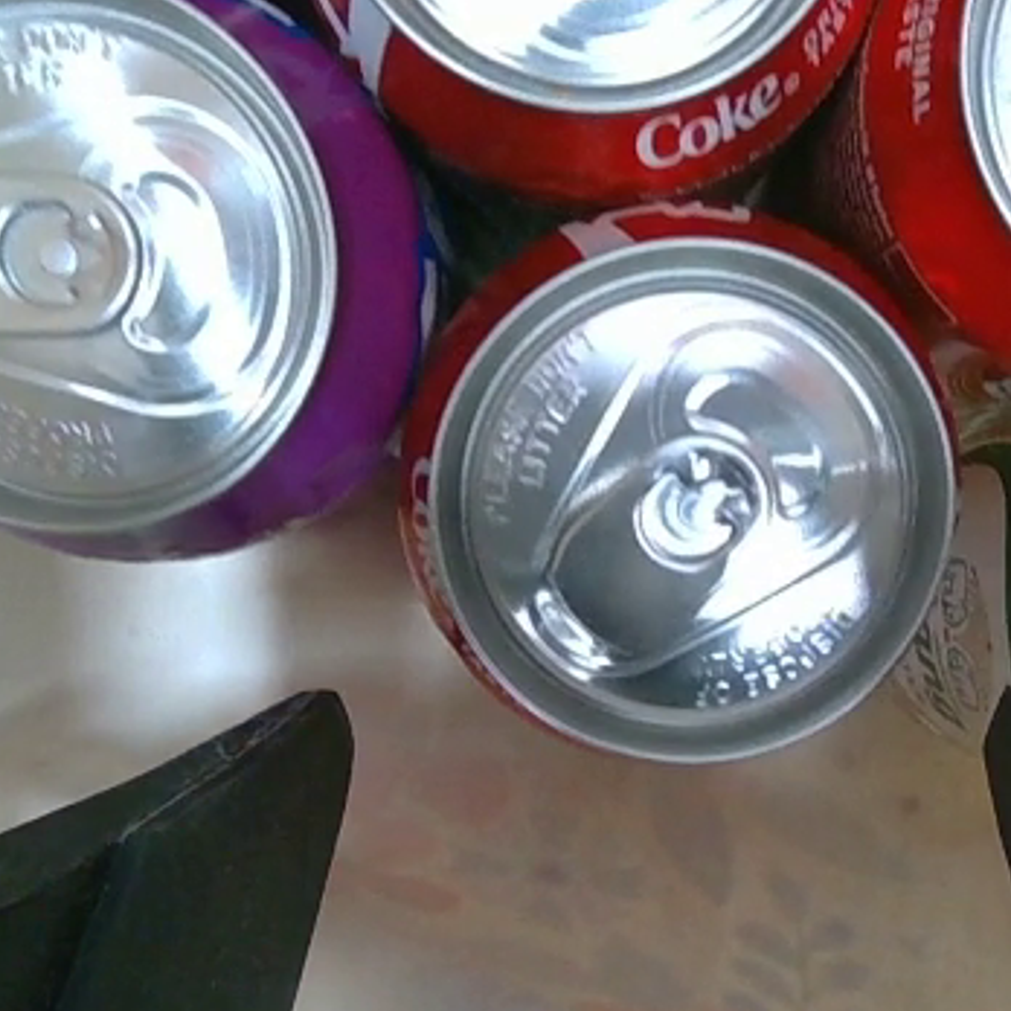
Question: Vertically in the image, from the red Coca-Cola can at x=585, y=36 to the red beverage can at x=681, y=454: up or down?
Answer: down

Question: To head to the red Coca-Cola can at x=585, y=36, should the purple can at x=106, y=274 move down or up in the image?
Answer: up

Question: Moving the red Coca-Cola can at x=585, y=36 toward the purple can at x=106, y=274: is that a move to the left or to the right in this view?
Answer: left

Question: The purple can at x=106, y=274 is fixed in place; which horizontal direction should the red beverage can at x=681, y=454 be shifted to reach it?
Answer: left

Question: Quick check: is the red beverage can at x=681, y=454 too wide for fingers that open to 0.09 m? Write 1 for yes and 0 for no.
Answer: 0

